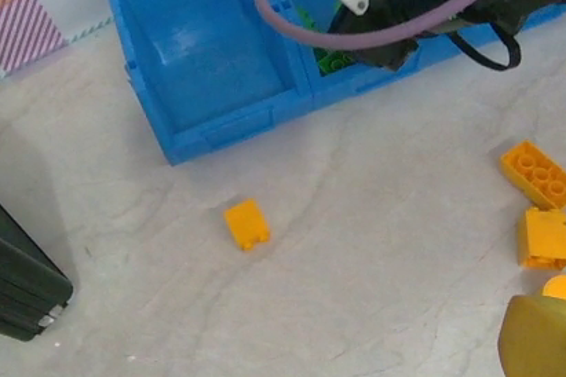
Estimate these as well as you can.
Taking the small orange studded plastic brick @ <245, 220> as the reference point, is the yellow brick @ <544, 230> to the right or to the left in the picture? Right
Does a forward move of 10 centimeters leave the gripper's fingertips short of the small orange studded plastic brick @ <245, 220>? Yes
